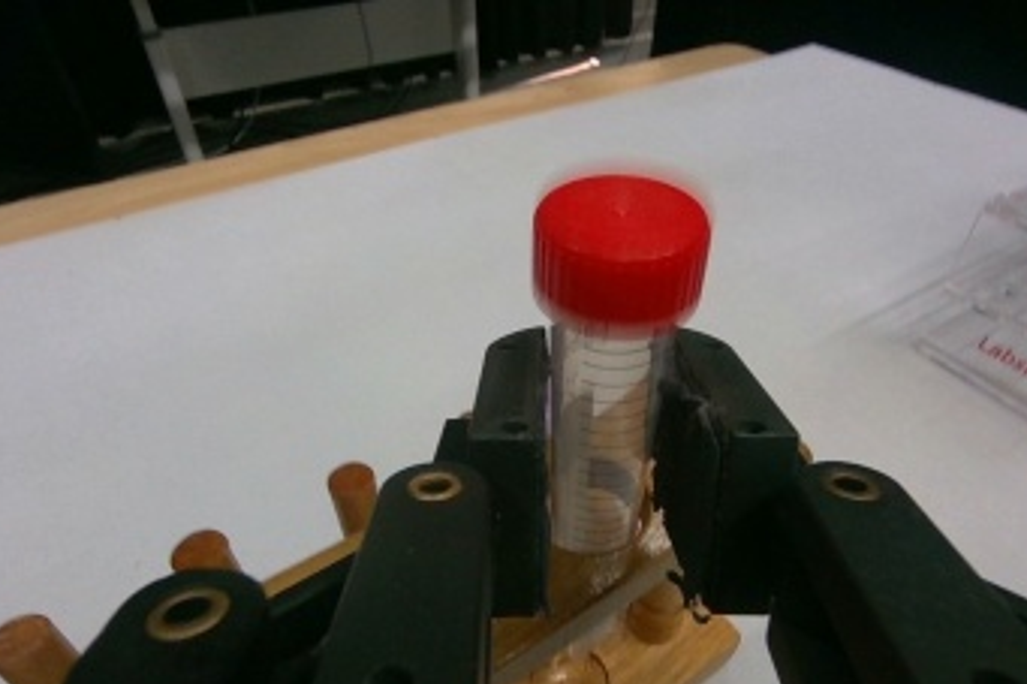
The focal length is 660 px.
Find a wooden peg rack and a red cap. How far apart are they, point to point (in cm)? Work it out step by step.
Wooden peg rack: at (658, 640), depth ≈ 17.0 cm
Red cap: at (621, 251), depth ≈ 6.2 cm
Offset across the image ≈ 8.6 cm
Depth offset = 17.0 − 6.2 = 10.8 cm
Straight-line distance = √(offset across the image² + depth offset²) = √(8.6² + 10.8²) = 13.8 cm
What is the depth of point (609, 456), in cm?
8.3
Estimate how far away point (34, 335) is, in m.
0.283
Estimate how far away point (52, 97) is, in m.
1.326
